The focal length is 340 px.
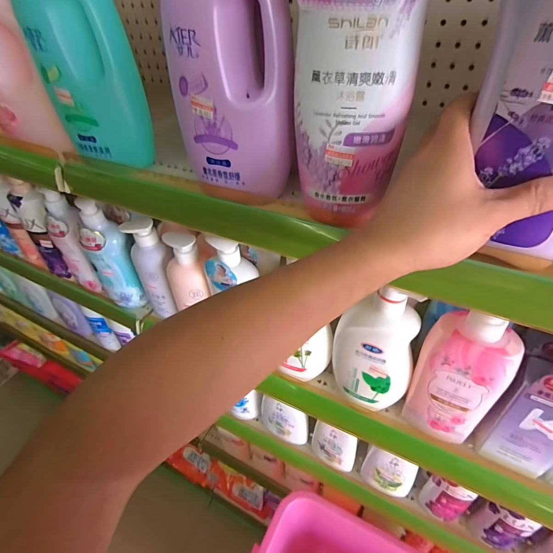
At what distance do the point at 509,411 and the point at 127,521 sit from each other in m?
1.386

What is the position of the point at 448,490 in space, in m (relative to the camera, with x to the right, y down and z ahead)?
(0.289, 0.359, 0.570)

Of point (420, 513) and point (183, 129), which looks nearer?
point (183, 129)

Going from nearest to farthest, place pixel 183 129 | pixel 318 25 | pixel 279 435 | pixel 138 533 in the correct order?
pixel 318 25
pixel 183 129
pixel 279 435
pixel 138 533

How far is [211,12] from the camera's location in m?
0.249

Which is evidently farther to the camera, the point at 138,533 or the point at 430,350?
the point at 138,533

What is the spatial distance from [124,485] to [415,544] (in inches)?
34.30

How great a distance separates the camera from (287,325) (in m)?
0.213

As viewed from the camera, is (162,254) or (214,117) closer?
(214,117)

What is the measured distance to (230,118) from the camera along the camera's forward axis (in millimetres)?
295

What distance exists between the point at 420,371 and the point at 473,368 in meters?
0.078

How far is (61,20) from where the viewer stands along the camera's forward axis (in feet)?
1.054

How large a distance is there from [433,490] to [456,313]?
1.352 ft

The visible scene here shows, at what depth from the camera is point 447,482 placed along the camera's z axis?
1.873ft

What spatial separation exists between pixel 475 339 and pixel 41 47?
0.528m

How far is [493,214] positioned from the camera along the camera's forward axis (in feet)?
0.682

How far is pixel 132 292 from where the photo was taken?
676 mm

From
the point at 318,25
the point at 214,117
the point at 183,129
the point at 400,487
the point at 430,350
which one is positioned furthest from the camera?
the point at 400,487

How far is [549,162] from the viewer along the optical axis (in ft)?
0.691

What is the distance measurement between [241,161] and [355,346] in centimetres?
26.8

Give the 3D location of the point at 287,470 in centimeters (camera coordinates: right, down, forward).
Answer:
(2.9, 52.4, 91.8)

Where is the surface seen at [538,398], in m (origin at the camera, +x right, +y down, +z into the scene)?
(0.276, 0.129, 0.358)

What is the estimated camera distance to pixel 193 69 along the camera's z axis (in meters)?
0.278
